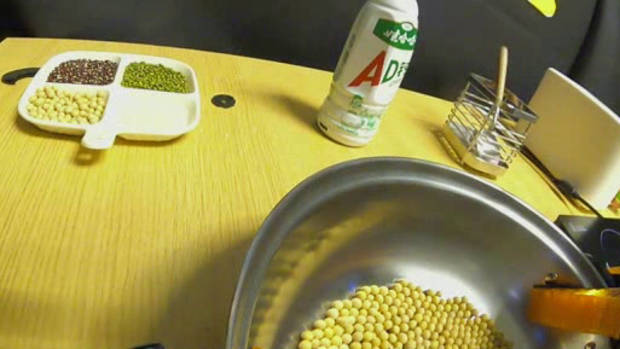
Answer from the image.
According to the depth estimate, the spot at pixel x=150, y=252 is 200 millimetres from the camera.
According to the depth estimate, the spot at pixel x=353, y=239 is 220 millimetres from the camera.
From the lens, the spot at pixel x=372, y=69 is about 349 millimetres away.
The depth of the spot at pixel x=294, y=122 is 401 millimetres.
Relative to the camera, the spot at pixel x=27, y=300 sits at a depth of 141 millimetres.
